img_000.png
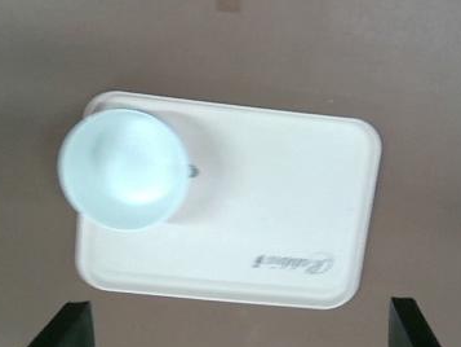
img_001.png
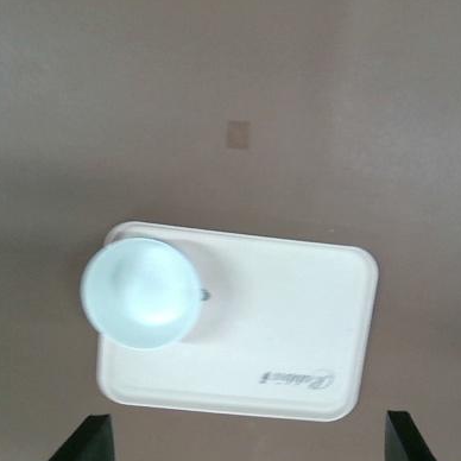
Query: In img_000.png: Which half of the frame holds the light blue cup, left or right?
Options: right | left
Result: left
